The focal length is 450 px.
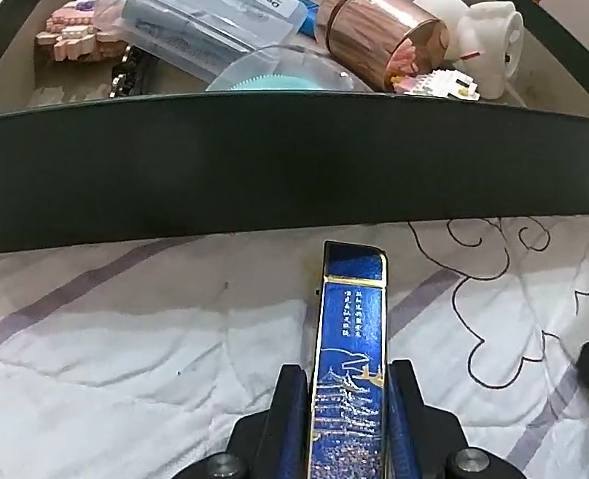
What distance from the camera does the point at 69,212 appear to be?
0.419 feet

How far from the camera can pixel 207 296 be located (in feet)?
0.442

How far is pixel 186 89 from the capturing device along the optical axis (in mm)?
191

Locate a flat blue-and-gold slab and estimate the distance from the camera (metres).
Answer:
(352,307), 0.125 metres

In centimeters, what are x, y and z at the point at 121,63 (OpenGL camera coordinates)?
(-7.9, 7.9, -18.0)

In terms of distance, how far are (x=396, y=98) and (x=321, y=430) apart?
8.8 centimetres

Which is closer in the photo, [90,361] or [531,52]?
[90,361]

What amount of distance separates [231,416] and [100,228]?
0.072 m

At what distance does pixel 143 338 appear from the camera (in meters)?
0.123

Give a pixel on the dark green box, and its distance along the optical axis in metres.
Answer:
[279, 176], 0.132 metres

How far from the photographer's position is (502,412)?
0.121 meters

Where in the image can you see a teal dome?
[279,80]

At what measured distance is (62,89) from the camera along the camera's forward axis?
18.3 cm

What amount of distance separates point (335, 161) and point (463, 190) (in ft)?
0.174

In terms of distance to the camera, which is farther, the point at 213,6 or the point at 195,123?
the point at 213,6

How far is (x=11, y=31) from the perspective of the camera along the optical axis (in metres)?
0.152

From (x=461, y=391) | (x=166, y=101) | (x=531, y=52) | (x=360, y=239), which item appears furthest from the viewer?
(x=531, y=52)

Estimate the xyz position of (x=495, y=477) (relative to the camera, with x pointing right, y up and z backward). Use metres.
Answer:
(0.036, -0.043, -0.067)

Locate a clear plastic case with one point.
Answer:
(199, 1)

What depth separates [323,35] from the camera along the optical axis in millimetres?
205

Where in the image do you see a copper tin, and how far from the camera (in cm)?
(381, 30), 18.3 cm

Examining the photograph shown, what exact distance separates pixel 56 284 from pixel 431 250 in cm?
12.9
